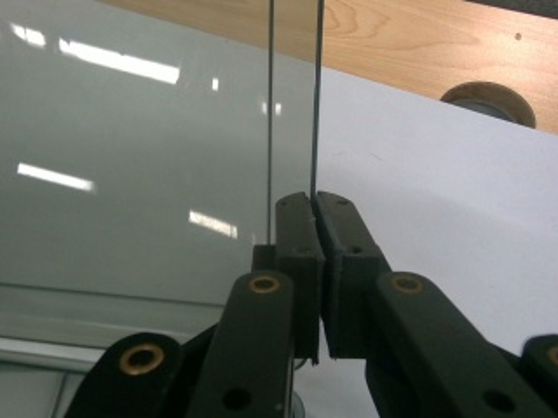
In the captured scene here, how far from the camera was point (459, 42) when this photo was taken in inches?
8.91

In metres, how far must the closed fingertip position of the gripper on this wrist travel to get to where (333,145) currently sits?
0.08

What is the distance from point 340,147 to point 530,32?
14.6 centimetres

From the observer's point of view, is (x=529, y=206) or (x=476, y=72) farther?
(x=476, y=72)

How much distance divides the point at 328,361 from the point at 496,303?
0.225ft

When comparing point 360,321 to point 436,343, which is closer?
point 436,343

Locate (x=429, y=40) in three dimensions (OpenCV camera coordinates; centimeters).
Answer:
(9.2, -10.2, 23.0)

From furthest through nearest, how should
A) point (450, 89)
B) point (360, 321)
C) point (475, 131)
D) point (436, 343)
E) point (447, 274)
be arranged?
point (450, 89) > point (475, 131) > point (447, 274) > point (360, 321) > point (436, 343)

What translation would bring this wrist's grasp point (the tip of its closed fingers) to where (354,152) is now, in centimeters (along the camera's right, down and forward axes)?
(2.8, -3.5, 6.8)

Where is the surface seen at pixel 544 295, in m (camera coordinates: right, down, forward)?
(0.103, 0.033, 0.146)

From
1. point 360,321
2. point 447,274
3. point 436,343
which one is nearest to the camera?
point 436,343

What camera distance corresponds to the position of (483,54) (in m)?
0.22

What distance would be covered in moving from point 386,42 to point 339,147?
0.316 feet

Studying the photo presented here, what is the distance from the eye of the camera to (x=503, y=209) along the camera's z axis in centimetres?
16.1

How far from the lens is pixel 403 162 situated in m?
0.17

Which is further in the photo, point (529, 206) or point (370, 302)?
point (529, 206)

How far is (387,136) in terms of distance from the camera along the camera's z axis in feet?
0.60

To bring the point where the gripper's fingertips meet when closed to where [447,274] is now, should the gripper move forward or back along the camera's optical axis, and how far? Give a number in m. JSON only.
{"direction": "forward", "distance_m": 0.041}

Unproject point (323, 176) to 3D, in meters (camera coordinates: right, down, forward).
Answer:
(0.021, -0.015, 0.177)

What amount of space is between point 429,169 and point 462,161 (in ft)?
0.05

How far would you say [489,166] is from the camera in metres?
0.17

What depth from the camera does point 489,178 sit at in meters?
0.17

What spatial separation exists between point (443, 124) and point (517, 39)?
0.312ft

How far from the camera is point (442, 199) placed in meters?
0.17

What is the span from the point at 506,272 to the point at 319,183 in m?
0.09

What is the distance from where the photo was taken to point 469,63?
219mm
